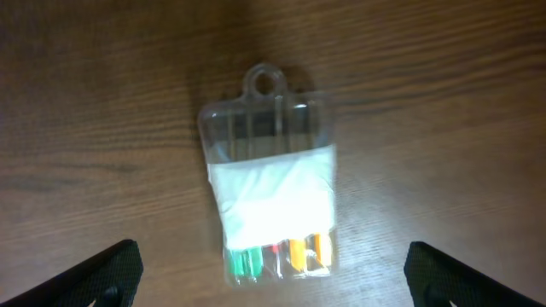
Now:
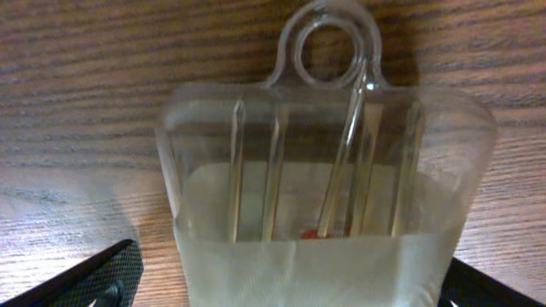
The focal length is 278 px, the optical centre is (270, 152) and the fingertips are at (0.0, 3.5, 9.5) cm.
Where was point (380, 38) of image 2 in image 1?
[287, 78]
